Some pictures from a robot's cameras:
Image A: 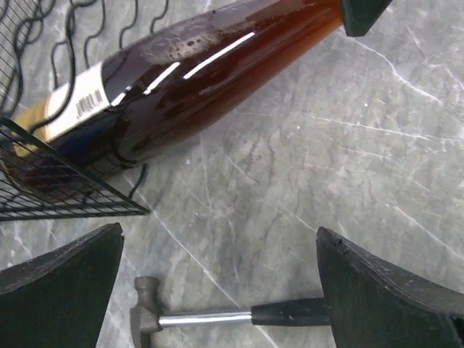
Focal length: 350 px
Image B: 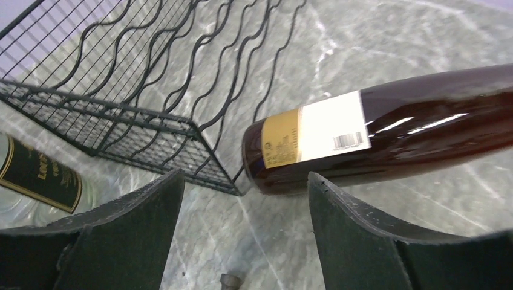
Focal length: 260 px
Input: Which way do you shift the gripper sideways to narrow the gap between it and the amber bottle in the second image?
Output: right
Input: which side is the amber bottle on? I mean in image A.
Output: left
